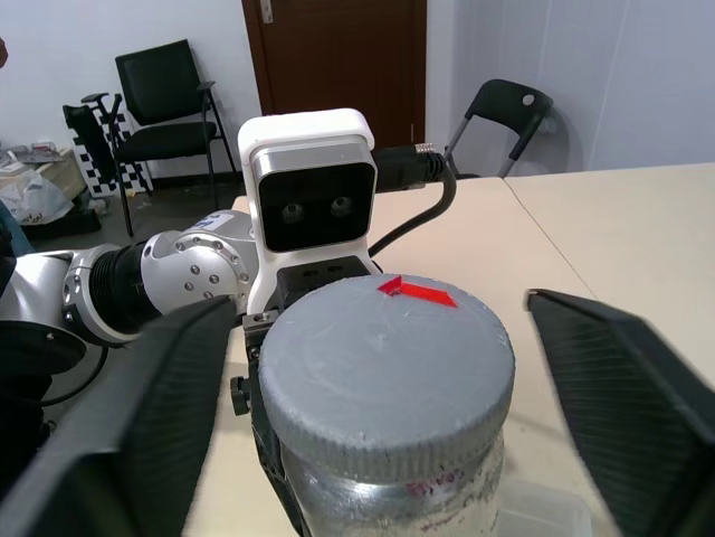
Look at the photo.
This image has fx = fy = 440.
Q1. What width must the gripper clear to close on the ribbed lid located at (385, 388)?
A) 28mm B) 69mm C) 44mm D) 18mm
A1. C)

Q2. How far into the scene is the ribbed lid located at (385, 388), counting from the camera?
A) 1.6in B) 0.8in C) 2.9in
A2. C)

